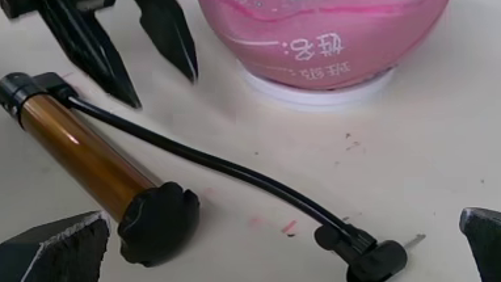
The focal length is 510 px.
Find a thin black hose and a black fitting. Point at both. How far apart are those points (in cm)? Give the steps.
Thin black hose: pixel (240, 172), depth ≈ 30.7 cm
Black fitting: pixel (374, 262), depth ≈ 24.4 cm
Difference across the image ≈ 7.8 cm
Depth difference = 30.7 - 24.4 = 6.3 cm
Total distance = √(difference across the image² + depth difference²) = √(7.8² + 6.3²) = 10.0 cm
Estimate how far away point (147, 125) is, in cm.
34.9
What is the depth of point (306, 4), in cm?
29.8
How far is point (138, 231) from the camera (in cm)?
24.4
